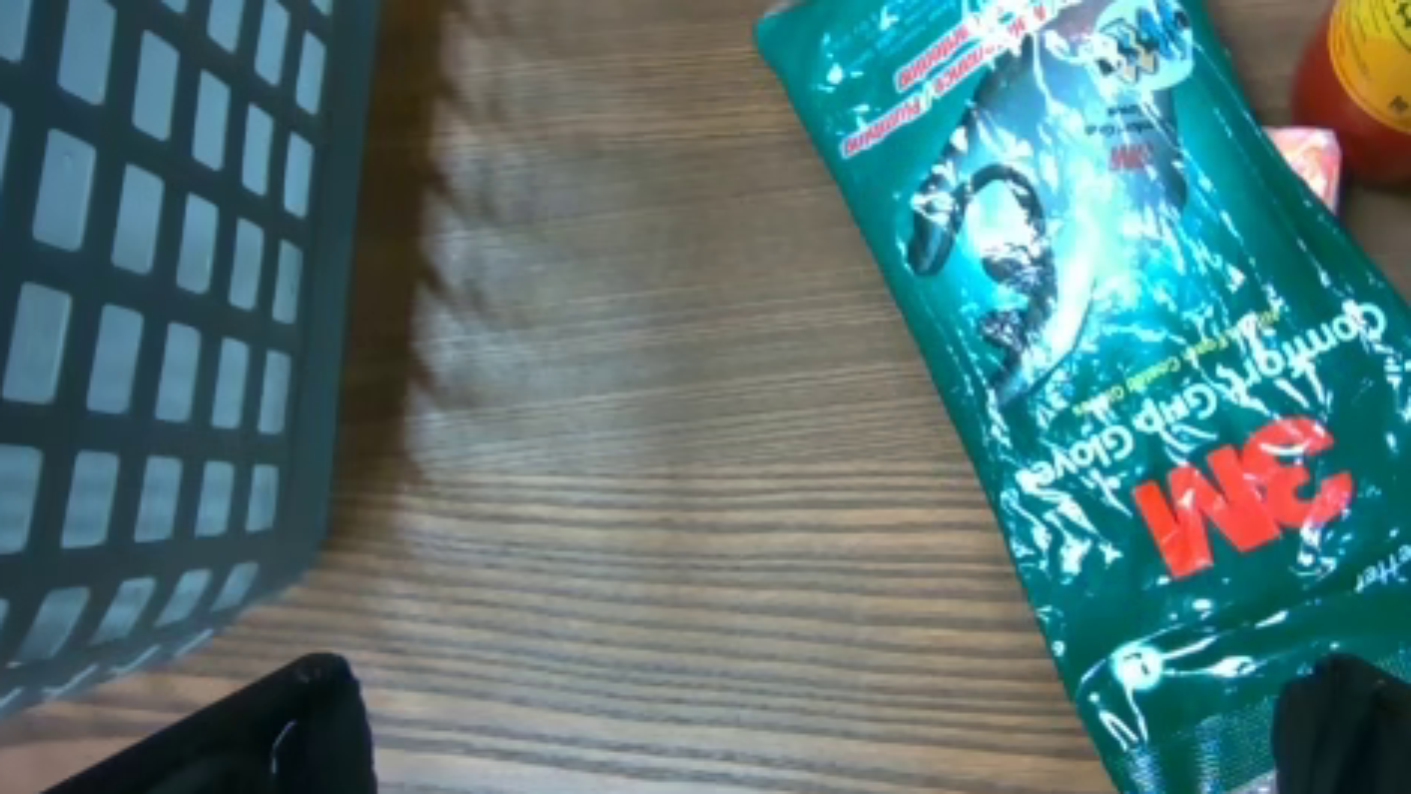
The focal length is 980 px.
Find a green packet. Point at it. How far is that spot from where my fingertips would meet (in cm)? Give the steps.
Where the fingertips would meet: pixel (829, 706), depth ≈ 9.5 cm
Green packet: pixel (1265, 498), depth ≈ 27.2 cm
Ahead = object depth − fingertip depth = 27.2 − 9.5 = 17.7 cm
Right of the fingertips ≈ 12.1 cm
Down from the fingertips ≈ 0.5 cm
Straight-line distance = √(ahead² + right² + down²) = √(17.7² + 12.1² + 0.5²) = 21.4 cm
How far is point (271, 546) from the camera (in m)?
0.31
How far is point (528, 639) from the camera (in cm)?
33.9
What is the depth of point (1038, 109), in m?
0.30
